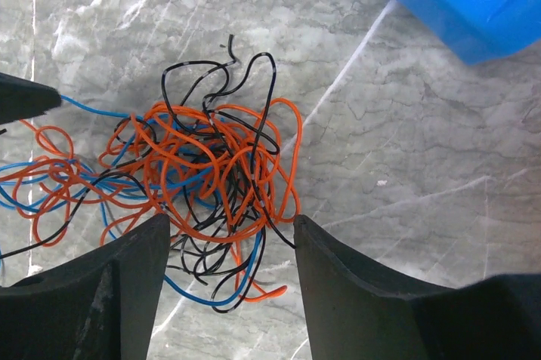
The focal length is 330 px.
Q: Going 25 mm along the direction the fingers point: short of the blue two-part bin at (x=486, y=28) still? Return a boolean.
A: False
Q: What's the lateral misalignment of the blue two-part bin at (x=486, y=28) relative to the jaws? (Unit: mm)
A: 76 mm right.
